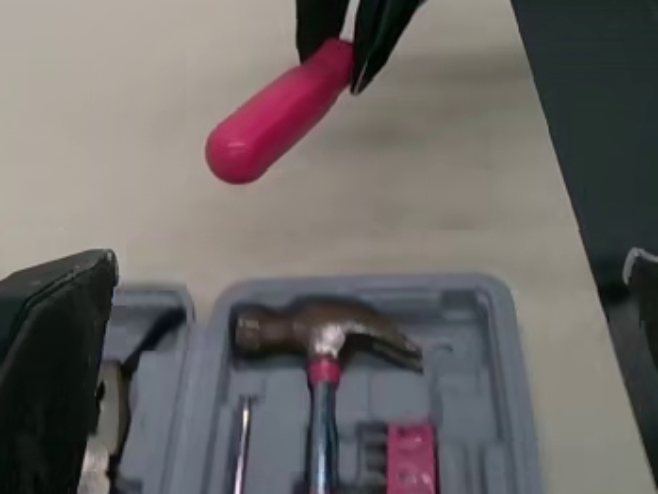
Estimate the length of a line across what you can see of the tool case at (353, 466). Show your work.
Real span ~ 14.3 cm
Endpoints: (119, 473), (537, 462)
Span in pixels = sqrt((537 - 119)**2 + (473 - 462)**2) = 418 px
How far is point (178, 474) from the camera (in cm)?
25.4
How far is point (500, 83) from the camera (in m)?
0.40
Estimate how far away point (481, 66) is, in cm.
41.1
